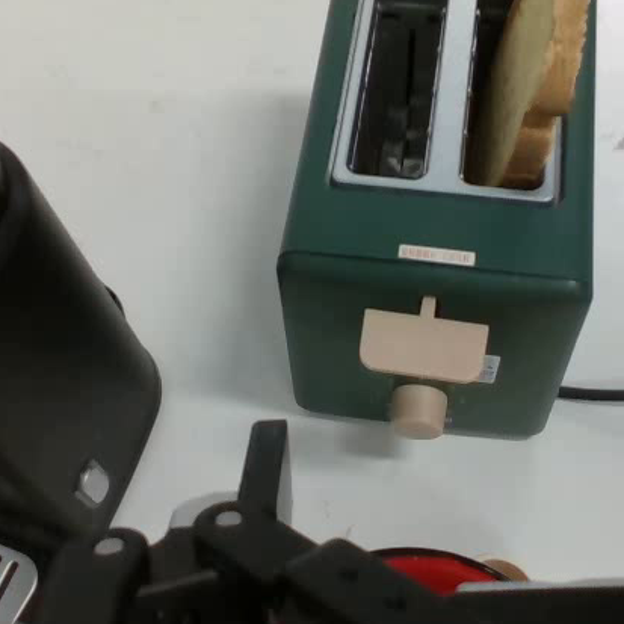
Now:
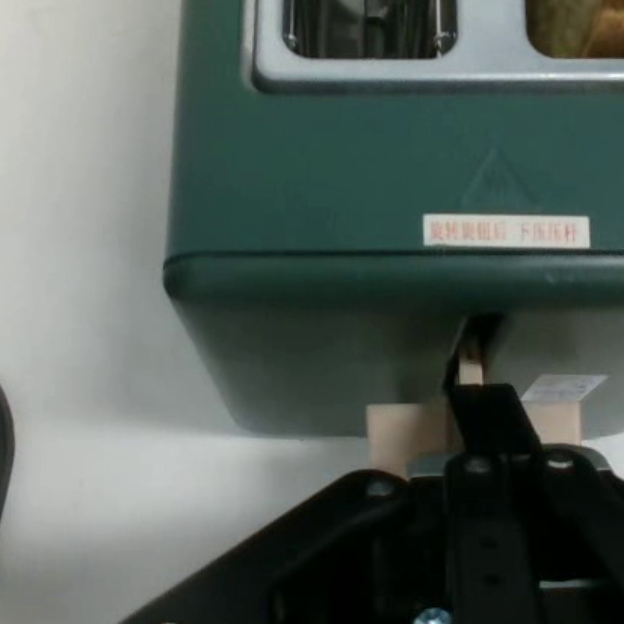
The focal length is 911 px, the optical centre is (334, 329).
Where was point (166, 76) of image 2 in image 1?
[280, 200]
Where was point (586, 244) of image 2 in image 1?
[472, 264]
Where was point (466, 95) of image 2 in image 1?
[427, 196]
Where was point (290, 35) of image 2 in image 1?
[351, 165]
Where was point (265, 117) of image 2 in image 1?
[333, 197]
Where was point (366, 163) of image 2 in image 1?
[376, 221]
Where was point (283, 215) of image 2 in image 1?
[335, 239]
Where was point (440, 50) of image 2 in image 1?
[417, 177]
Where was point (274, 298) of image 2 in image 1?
[327, 276]
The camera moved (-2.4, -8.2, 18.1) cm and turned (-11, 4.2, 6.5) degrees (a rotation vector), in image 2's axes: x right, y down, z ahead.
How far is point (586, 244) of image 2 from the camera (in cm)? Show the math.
Same point in image 1: (472, 264)
Lens distortion: small
Without the rotation = (472, 264) rotated by (11, -4.2, -6.5) degrees = (389, 73)
Shift in x = 389 - 586 = -197 px
Pixels from centre = 389 - 334 = 55 px
Depth = (focal length * move right - pixels from centre * move ahead) / shift = (911 * (-2.4) - 55 * 18.1) / (-197) = (-2186.4 - 995.5) / (-197) = -3181.9 / (-197) = 16.2 cm
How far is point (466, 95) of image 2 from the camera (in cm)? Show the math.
Same point in image 1: (427, 196)
Lens distortion: small
Without the rotation = (427, 196) rotated by (11, -4.2, -6.5) degrees = (336, 5)
Shift in x = 336 - 466 = -130 px
Pixels from centre = 336 - 334 = 2 px
Depth = (focal length * move right - pixels from centre * move ahead) / shift = (911 * (-2.4) - 2 * 18.1) / (-130) = (-2186.4 - 36.2) / (-130) = -2222.6 / (-130) = 17.1 cm
